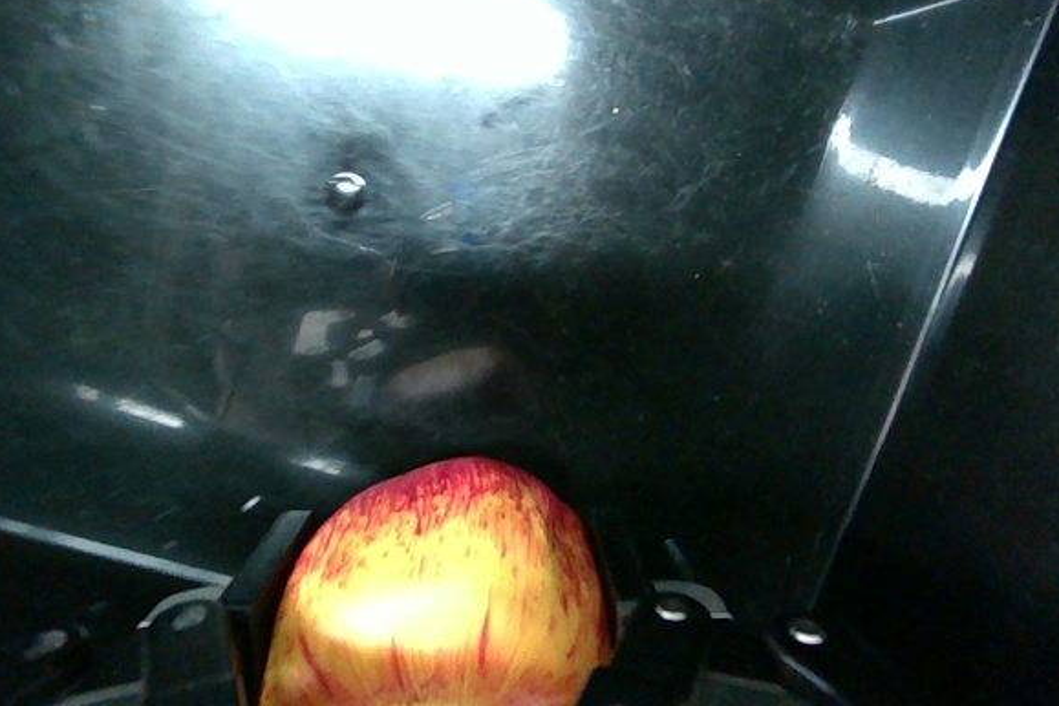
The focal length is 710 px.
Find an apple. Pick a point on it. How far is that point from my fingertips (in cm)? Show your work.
Where the fingertips would meet: at (453, 543), depth ≈ 16.4 cm
Apple: at (449, 586), depth ≈ 11.4 cm
Ahead = object depth - fingertip depth = 11.4 - 16.4 = -5.0 cm
Right of the fingertips ≈ 0.2 cm
Down from the fingertips ≈ -1.2 cm
Distance = √(ahead² + right² + down²) = √((-5.0)² + 0.2² + (-1.2)²) = 5.1 cm
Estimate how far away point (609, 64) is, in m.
0.163
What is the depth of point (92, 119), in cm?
16.3
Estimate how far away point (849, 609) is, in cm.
17.8
